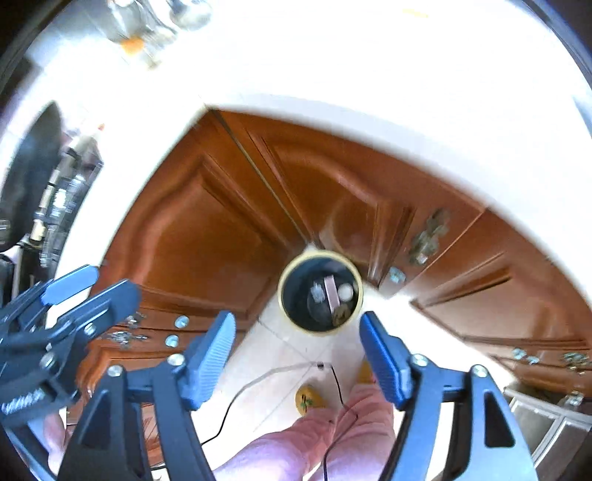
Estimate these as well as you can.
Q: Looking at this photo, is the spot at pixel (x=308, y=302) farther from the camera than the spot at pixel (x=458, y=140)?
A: yes
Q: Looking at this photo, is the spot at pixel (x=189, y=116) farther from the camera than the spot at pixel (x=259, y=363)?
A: no
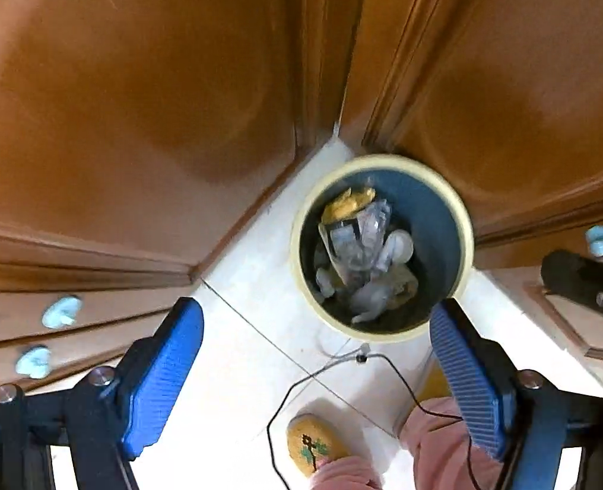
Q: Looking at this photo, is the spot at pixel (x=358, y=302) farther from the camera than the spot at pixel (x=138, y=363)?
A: yes
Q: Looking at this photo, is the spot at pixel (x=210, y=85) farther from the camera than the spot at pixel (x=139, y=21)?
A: yes
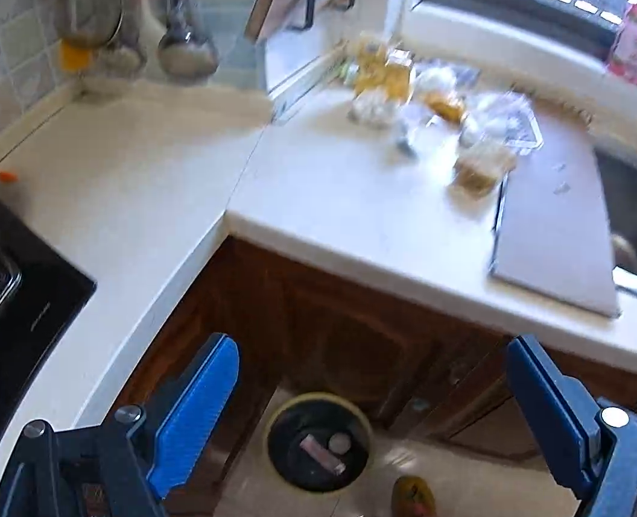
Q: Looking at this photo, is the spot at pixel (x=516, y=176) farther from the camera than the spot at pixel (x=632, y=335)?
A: yes
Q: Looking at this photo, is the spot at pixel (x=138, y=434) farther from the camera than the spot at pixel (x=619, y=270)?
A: no
